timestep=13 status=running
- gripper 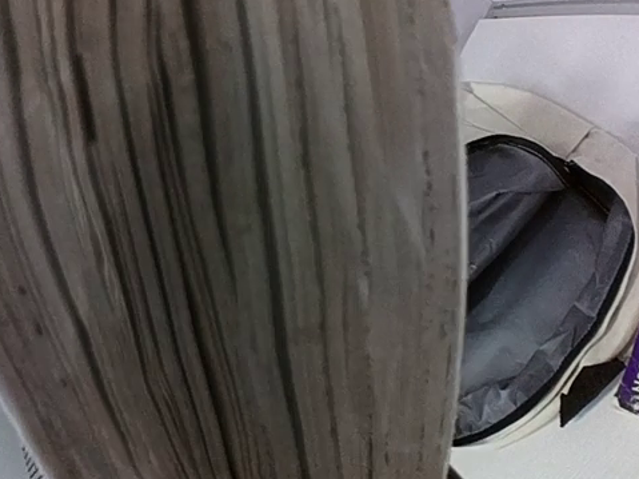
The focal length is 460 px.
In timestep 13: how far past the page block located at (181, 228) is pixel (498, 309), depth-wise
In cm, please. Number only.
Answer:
37.7
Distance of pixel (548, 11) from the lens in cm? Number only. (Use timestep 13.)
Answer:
58.4
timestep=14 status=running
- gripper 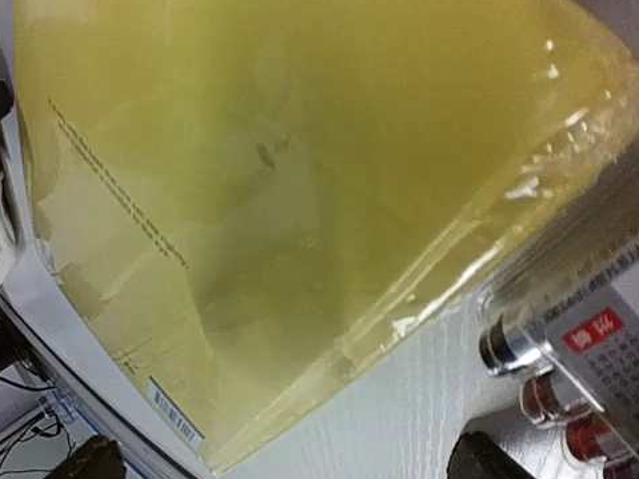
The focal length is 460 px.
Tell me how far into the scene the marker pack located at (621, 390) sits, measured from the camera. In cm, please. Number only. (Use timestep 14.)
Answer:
5.2
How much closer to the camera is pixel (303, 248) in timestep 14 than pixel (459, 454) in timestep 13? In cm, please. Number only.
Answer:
33.0
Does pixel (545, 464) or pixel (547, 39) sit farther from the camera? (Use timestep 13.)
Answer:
pixel (547, 39)
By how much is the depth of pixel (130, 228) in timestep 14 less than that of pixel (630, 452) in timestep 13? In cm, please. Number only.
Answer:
15.2
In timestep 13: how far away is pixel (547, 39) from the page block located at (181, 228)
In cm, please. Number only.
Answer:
65.8
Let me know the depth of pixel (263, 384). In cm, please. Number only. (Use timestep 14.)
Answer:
11.3
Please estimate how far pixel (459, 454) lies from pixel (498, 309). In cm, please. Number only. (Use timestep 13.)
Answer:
14.8
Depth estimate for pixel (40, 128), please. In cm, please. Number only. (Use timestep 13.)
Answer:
4.4
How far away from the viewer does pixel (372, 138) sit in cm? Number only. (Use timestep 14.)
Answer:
6.1
